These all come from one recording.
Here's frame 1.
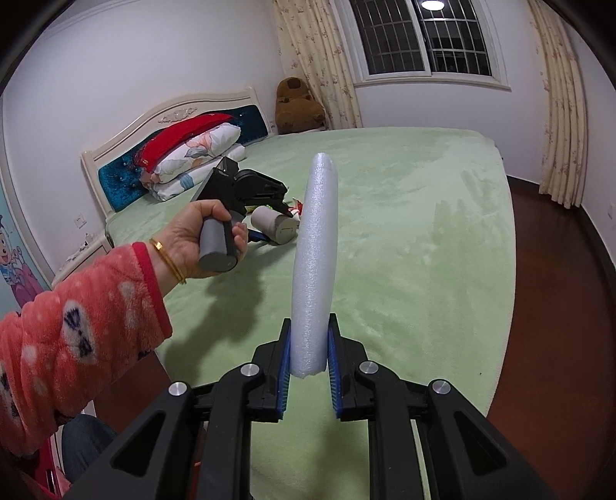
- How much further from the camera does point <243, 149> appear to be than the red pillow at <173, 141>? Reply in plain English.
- That's about 14.4 in.
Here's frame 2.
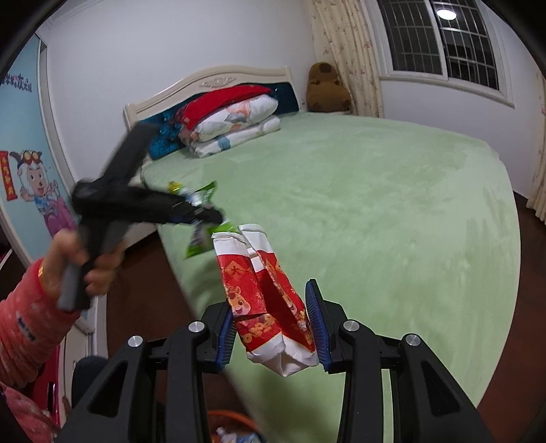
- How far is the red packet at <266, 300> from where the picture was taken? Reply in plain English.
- Estimated at 4.2 in.
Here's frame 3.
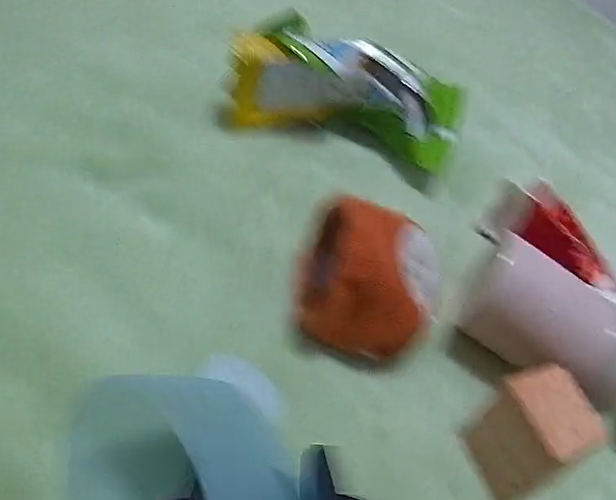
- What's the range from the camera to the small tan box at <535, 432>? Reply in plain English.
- 5.8 in, roughly.
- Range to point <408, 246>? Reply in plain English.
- It's roughly 7.0 in from the lens.
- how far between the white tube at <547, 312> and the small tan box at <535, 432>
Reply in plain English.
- Approximately 1.9 in.
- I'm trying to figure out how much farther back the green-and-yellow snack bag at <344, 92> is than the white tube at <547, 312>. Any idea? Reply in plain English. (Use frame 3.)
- Around 2.8 in deeper.
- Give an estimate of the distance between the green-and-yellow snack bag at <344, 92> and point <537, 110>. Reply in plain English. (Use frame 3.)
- About 9.9 in, straight-line.
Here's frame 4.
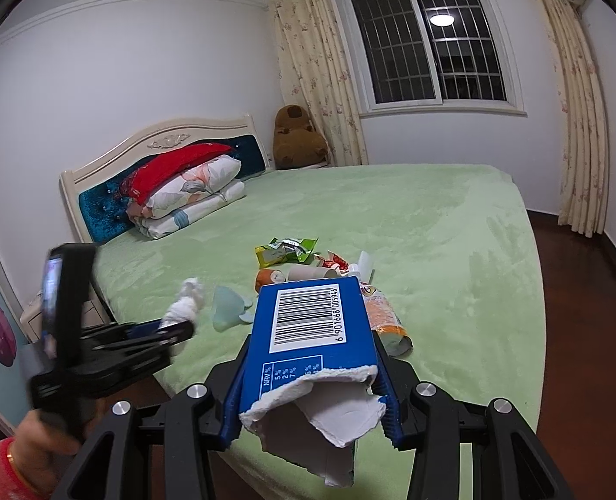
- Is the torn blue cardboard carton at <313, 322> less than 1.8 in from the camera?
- No
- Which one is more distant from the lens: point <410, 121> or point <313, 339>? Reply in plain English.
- Point <410, 121>, I'd say.
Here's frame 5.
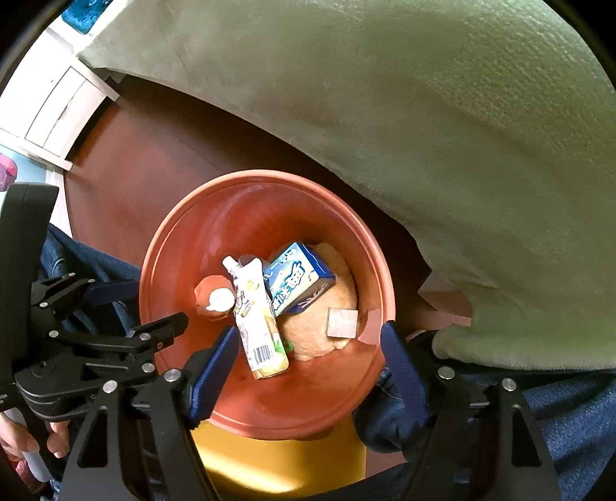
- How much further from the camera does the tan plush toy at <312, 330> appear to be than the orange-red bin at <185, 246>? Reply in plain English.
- By about 1.6 in.
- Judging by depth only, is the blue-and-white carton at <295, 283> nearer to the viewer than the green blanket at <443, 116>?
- No
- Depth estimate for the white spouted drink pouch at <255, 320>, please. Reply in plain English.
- Depth: 9.7 in.
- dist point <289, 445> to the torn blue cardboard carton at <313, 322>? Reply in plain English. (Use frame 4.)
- It's about 2.1 in.
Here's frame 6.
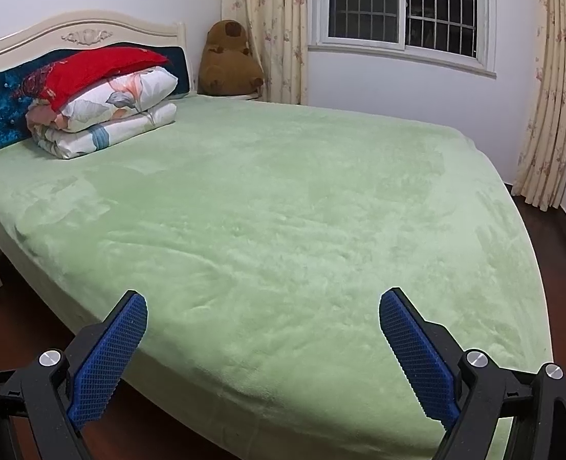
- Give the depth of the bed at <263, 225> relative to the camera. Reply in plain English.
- It's 23.6 in away.
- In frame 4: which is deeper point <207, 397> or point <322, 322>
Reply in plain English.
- Point <322, 322>.
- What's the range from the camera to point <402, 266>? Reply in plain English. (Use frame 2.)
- Estimated at 10.3 in.
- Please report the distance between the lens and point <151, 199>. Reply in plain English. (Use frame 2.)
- About 6.5 in from the camera.
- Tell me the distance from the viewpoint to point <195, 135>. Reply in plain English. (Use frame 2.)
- It's roughly 44.3 in from the lens.
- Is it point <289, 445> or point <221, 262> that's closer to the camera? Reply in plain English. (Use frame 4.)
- It looks like point <289, 445> is nearer.
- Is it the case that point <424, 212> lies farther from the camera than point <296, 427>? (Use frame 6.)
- Yes
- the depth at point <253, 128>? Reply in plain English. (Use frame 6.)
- The camera is 51.8 in from point <253, 128>.
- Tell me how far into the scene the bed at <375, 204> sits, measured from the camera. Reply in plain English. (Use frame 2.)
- Somewhere near 16.0 in.
